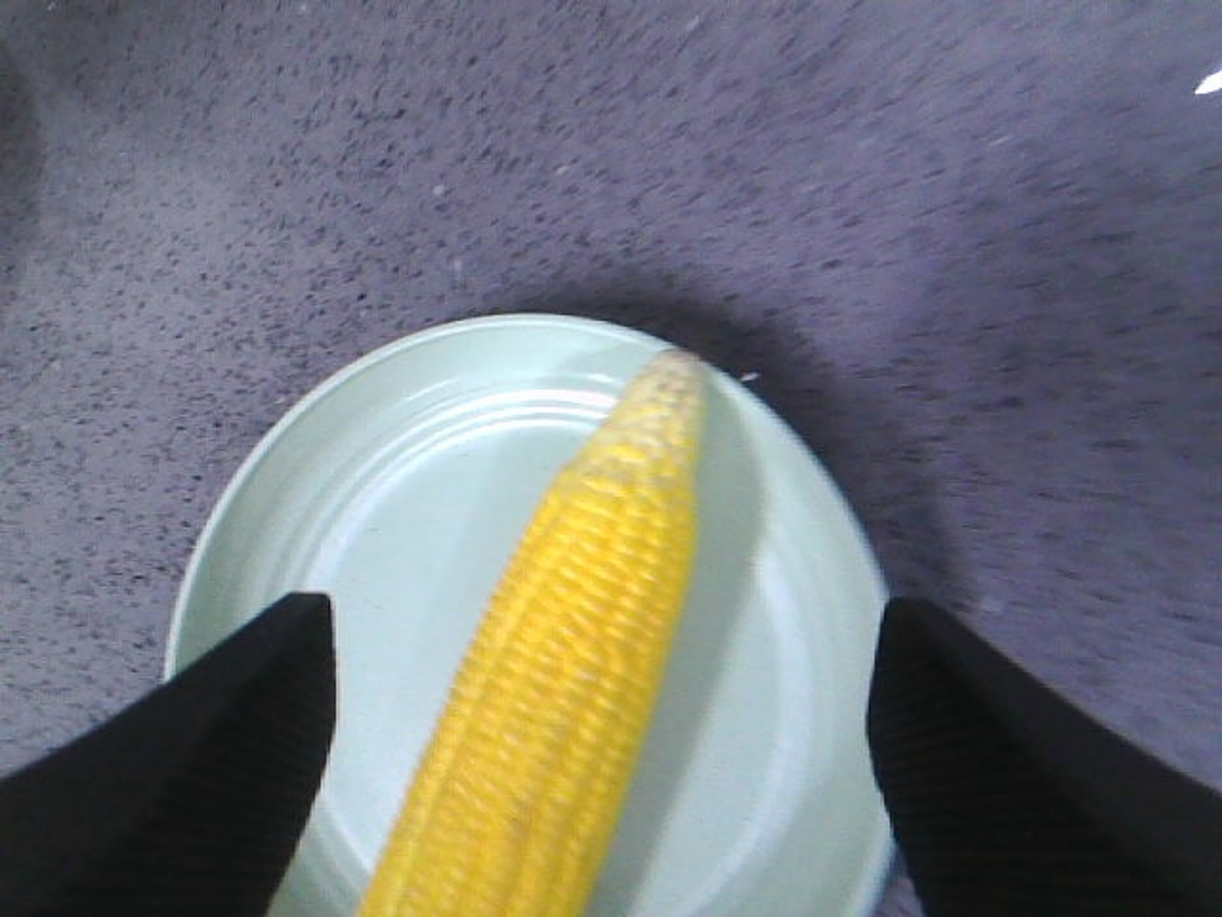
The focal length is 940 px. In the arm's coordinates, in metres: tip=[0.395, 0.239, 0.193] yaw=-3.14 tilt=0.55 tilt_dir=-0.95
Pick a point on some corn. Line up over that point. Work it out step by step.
Corn: pixel (503, 831)
Spot straight below the gripper: (766, 583)
Error right in the image ≈ -0.051 m
Error up in the image ≈ -0.053 m
Image right, in the arm's axes = (cos(yaw), sin(yaw)) = (cos(-3.14), sin(-3.14)) = (-1.000, -0.002)
Image up, in the arm's axes = (-sin(yaw), cos(yaw)) = (0.002, -1.000)
Move = error right · image right + error up · image up = -0.051 · (-1.000, -0.002) + (-0.053) · (0.002, -1.000) = (0.051, 0.053) m
Goal = tip + move = (0.395, 0.239) + (0.051, 0.053) = (0.446, 0.292) m
Length of the move = √(0.051² + 0.053²) = 0.074 m
Lined up before moving (within 0.02 m)? 0.074 ≥ 0.02, so no
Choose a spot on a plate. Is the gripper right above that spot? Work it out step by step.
Plate: pixel (388, 497)
Spot straight below the gripper: (766, 583)
Error right in the image ≈ -0.109 m
Error up in the image ≈ 0.019 m
Image right, in the arm's axes = (cos(yaw), sin(yaw)) = (cos(-3.14), sin(-3.14)) = (-1.000, -0.002)
Image up, in the arm's axes = (-sin(yaw), cos(yaw)) = (0.002, -1.000)
Move = error right · image right + error up · image up = -0.109 · (-1.000, -0.002) + 0.019 · (0.002, -1.000) = (0.109, -0.019) m
Goal = tip + move = (0.395, 0.239) + (0.109, -0.019) = (0.504, 0.220) m
Length of the move = √(0.109² + (-0.019)²) = 0.111 m
Lined up (within 0.02 m)? 0.111 ≥ 0.02, so no
